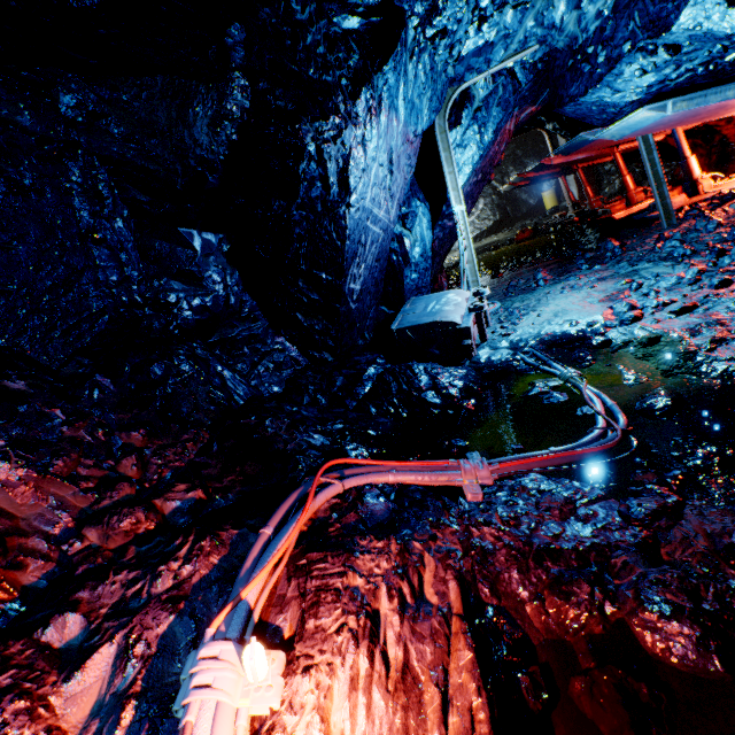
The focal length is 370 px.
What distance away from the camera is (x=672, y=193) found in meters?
9.73

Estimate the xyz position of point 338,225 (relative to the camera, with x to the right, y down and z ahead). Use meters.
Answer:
(-0.35, -1.70, 4.41)

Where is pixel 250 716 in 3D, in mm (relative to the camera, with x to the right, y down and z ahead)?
(-461, 1377, 1452)

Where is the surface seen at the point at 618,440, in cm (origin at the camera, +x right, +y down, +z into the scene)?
(177, 51, 259)

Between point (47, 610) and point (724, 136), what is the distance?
1524 cm

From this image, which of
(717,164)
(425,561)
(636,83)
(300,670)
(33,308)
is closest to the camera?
(300,670)

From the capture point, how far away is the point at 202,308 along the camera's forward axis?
3.57 meters

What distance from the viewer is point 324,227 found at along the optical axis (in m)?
4.33

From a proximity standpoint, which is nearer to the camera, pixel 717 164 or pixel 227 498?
pixel 227 498

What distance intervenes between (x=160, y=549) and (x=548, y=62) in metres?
8.35

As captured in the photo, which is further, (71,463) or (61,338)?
(61,338)

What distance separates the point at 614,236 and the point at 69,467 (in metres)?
10.1

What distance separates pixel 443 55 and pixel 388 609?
6.28 meters

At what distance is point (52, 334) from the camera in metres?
2.53

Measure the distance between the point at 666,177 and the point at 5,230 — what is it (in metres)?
16.2

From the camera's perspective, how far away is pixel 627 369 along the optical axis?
3635 mm

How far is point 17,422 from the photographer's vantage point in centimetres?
216

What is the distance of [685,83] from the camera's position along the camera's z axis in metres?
4.79

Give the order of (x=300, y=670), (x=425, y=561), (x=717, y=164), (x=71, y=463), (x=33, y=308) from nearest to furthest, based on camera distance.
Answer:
(x=300, y=670) < (x=425, y=561) < (x=71, y=463) < (x=33, y=308) < (x=717, y=164)

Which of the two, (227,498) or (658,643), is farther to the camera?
(227,498)

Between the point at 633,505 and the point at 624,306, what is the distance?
3518 mm

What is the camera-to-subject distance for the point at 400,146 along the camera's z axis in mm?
5156

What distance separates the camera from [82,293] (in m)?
2.61
